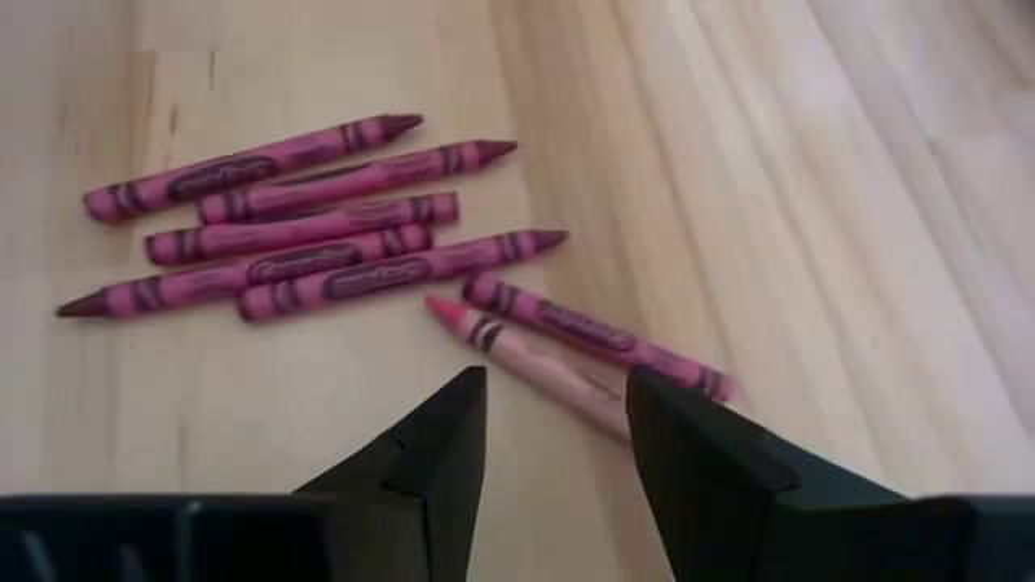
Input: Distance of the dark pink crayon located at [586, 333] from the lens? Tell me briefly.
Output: Approximately 0.143 m.
